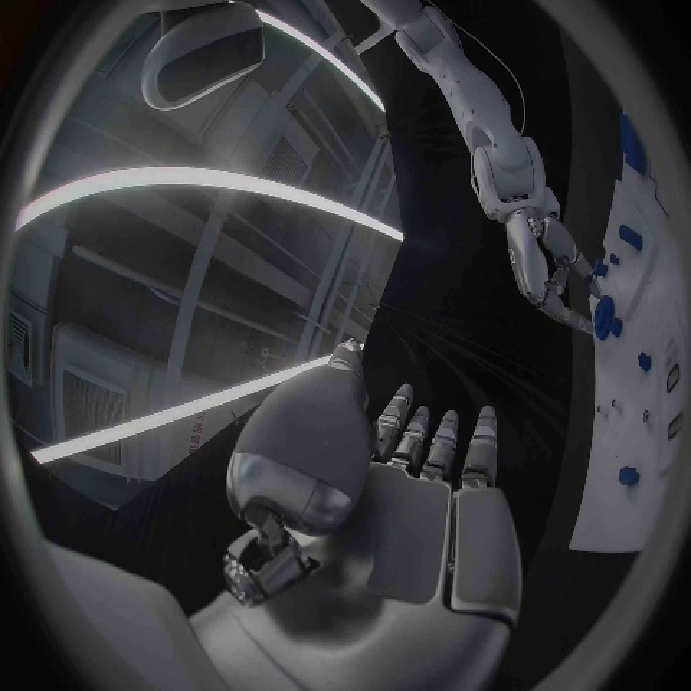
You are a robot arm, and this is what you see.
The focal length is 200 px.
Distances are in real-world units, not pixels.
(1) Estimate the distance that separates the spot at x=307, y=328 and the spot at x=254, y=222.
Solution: about 1.31 m
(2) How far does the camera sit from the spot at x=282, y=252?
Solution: about 2.29 m
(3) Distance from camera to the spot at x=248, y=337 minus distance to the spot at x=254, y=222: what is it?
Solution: about 0.37 m
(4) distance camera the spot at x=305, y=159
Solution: about 2.19 m
